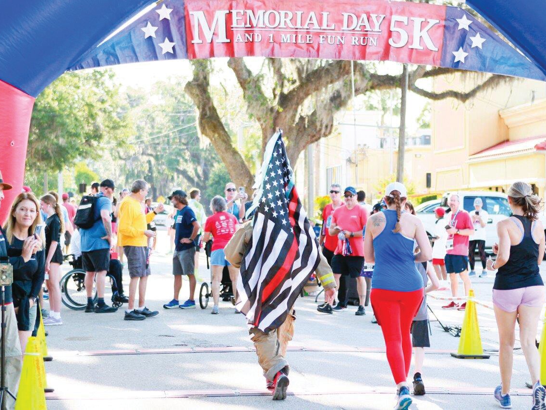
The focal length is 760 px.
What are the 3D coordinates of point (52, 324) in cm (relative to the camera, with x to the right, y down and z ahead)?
(-299, 162, 1031)

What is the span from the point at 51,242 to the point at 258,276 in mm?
2781

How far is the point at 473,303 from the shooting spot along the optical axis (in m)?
8.34

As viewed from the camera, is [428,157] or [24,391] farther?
[428,157]

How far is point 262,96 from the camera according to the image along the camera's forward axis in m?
19.4

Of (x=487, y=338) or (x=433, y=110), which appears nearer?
(x=487, y=338)

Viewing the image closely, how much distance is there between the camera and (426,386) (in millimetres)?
7015

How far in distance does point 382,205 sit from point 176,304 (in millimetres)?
4682

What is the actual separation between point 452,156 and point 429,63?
97.3 feet

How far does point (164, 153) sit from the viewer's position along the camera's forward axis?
76.7 m

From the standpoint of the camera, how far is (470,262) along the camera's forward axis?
18764mm

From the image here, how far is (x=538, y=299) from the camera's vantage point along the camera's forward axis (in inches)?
243

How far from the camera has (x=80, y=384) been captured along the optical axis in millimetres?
6981

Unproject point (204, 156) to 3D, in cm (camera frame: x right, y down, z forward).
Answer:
(-710, -502, 7869)

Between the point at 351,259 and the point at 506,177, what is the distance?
2114 cm

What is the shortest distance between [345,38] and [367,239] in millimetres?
3186

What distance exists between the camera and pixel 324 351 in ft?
28.2

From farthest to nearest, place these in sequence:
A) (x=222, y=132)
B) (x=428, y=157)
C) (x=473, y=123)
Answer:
(x=428, y=157) > (x=473, y=123) > (x=222, y=132)

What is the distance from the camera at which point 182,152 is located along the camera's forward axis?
78065 mm

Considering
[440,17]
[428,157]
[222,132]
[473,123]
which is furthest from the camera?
[428,157]

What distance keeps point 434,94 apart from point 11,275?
1845 centimetres

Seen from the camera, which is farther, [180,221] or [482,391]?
[180,221]

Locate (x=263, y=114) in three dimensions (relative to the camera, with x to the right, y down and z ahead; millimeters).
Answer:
(-246, -2310, 19469)
